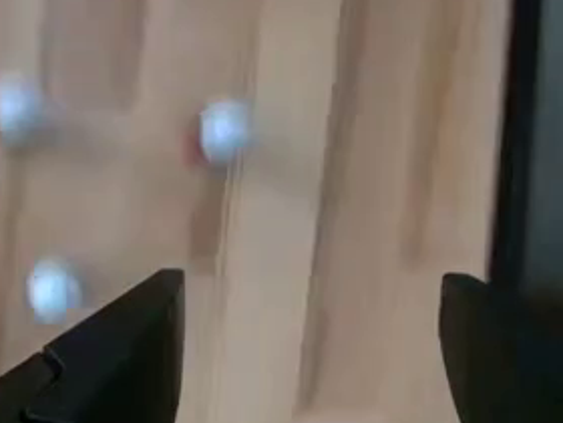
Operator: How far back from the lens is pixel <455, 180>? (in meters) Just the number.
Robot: 0.322
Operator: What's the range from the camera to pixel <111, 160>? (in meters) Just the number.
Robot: 0.264
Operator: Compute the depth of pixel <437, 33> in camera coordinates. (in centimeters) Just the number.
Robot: 32.1
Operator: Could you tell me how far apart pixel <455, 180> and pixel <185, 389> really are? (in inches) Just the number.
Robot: 6.4
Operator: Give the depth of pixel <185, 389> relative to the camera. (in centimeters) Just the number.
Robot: 27.2
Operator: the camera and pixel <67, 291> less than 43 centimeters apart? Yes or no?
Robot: Yes.
